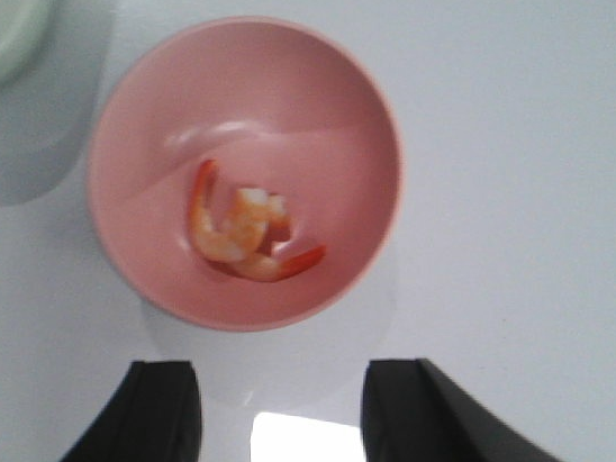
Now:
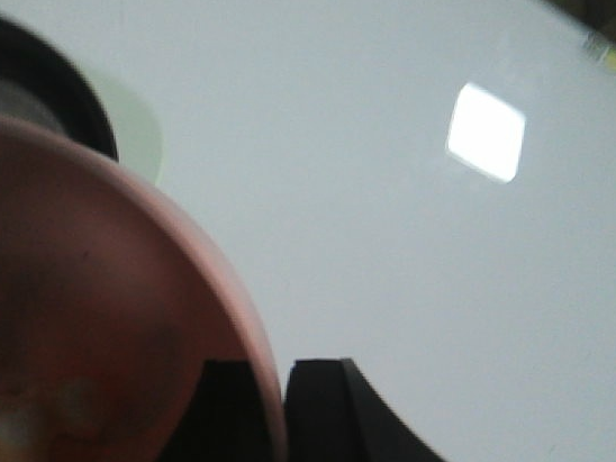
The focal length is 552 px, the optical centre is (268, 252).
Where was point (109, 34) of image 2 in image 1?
out of view
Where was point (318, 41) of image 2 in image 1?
out of view
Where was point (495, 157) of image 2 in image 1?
out of view
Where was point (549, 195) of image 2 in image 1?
out of view
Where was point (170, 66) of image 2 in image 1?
out of view
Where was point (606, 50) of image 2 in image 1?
out of view
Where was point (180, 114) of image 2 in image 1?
out of view
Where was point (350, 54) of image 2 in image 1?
out of view
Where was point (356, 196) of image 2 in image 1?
out of view
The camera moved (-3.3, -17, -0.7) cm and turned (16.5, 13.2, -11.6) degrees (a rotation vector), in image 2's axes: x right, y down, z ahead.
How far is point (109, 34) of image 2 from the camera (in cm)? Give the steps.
Match in image 1: out of view, so can't triangulate
Depth by eye ≈ 39.9 cm
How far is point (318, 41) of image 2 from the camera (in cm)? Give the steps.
Match in image 1: out of view, so can't triangulate
Depth by eye ≈ 47.3 cm
